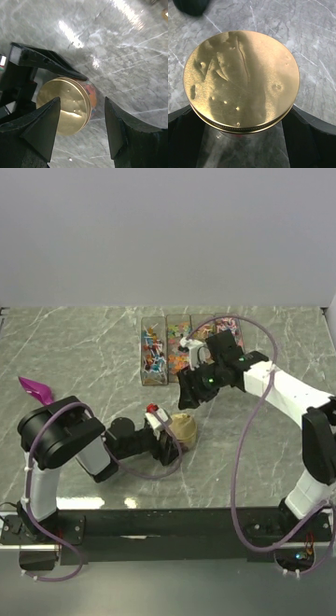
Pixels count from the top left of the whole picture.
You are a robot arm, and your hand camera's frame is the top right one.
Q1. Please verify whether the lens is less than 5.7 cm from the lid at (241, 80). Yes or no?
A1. no

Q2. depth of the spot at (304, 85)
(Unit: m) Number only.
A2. 0.187

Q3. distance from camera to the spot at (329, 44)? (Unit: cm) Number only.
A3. 23.6

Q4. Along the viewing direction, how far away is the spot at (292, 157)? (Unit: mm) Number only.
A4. 102

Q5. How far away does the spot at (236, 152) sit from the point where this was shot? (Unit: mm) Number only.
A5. 135

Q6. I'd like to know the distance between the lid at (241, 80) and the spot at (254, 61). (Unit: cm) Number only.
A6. 1.8

